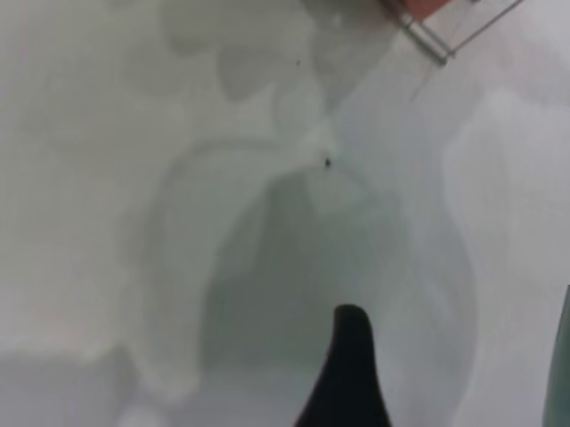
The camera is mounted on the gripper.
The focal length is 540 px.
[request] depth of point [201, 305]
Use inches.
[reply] 10.4 in from the camera.
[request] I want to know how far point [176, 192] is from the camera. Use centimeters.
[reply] Somewhere near 27.2 cm.
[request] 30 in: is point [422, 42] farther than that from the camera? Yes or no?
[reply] No.
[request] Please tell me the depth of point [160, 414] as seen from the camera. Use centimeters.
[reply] That's 24.4 cm.
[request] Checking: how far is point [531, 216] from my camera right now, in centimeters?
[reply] Approximately 40.7 cm.
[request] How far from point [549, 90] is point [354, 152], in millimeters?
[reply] 227 mm or so.
